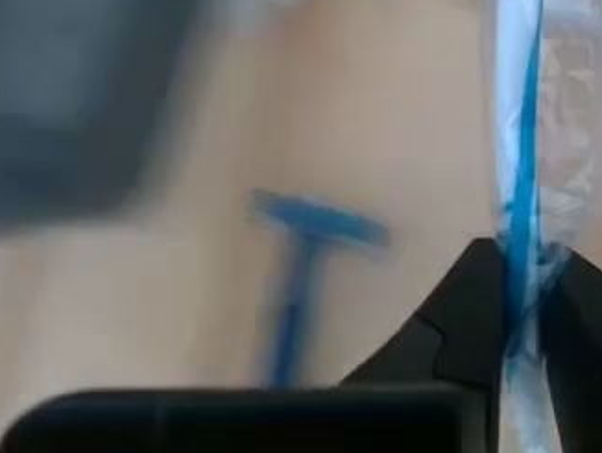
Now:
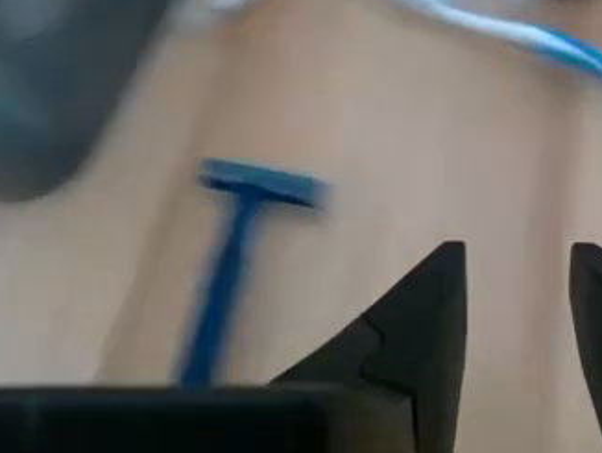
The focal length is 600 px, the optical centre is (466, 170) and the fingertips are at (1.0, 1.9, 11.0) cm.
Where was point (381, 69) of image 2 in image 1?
[444, 70]
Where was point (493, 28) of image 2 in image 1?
[577, 18]
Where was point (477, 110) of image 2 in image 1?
[558, 123]
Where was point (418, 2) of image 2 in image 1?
out of view
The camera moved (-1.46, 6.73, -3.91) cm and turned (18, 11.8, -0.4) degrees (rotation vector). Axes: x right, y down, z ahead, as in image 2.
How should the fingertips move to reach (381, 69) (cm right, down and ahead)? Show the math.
Match in image 1: (444, 70)
Lens distortion: small
Without the rotation = (444, 70) rotated by (-18, -11.8, 0.4) degrees = (317, 260)
Parallax in y = 260 - 69 = 191 px
Pixels from centre = 260 - 170 = 90 px
Depth = (focal length * move down - pixels from centre * move ahead) / parallax = (600 * 6.73 - 90 * (-3.91)) / 191 = (4038 - (-351.9)) / 191 = 4389.9 / 191 = 23.0 cm
Right of the camera = (x - centre x) * depth / focal length = (381 - 466) * 23.0 / 600 = -3.3 cm
Down from the camera = (y - centre y) * depth / focal length = (69 - 170) * 23.0 / 600 = -3.9 cm
Offset = (right, down, depth) - fingertips = (-3.3, -3.9, 23.0) - (1.0, 1.9, 11.0) = (-4.3, -5.8, 12.0) cm
Would the fingertips close on that exact spot? no
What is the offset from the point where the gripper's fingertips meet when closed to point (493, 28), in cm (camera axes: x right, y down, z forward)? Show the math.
Match in image 1: (577, 18)
Lens distortion: small
Without the rotation = (577, 18) rotated by (-18, -11.8, 0.4) degrees = (450, 212)
Parallax in y = 212 - 28 = 184 px
Pixels from centre = 212 - 170 = 42 px
Depth = (focal length * move down - pixels from centre * move ahead) / parallax = (600 * 6.73 - 42 * (-3.91)) / 184 = (4038 - (-164.22)) / 184 = 4202.22 / 184 = 22.8 cm
Right of the camera = (x - centre x) * depth / focal length = (493 - 466) * 22.8 / 600 = 1.0 cm
Down from the camera = (y - centre y) * depth / focal length = (28 - 170) * 22.8 / 600 = -5.4 cm
Offset = (right, down, depth) - fingertips = (1.0, -5.4, 22.8) - (1.0, 1.9, 11.0) = (0.0, -7.3, 11.8) cm
Would the fingertips close on that exact spot? no
